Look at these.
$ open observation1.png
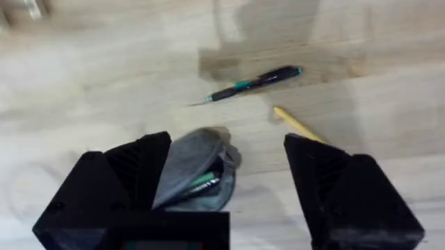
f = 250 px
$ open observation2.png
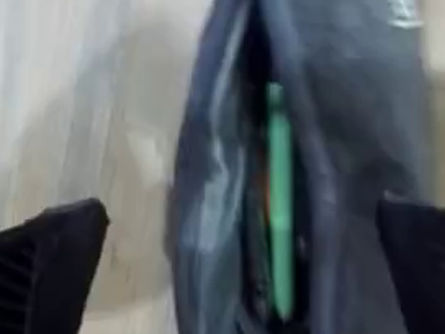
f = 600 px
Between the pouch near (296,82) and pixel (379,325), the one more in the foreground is the pouch near (296,82).
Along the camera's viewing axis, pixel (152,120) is twelve inches out.
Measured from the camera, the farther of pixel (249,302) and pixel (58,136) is pixel (58,136).
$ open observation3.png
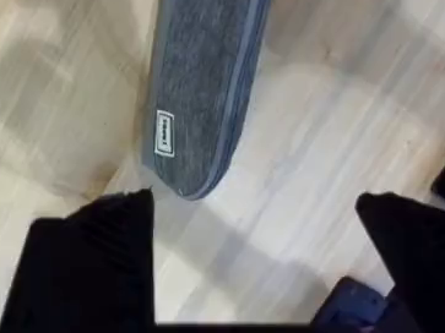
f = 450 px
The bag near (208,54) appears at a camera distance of thirteen inches.
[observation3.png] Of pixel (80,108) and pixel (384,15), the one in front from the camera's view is pixel (80,108).
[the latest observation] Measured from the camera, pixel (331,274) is twenty-one inches away.
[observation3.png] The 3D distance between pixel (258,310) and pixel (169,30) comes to twelve inches.
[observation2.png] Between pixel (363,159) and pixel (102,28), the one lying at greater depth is pixel (102,28).
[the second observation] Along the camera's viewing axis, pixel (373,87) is eight inches out.
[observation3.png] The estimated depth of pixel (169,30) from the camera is fourteen inches.
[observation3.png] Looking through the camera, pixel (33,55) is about fourteen inches away.
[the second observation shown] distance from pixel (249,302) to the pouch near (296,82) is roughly five inches
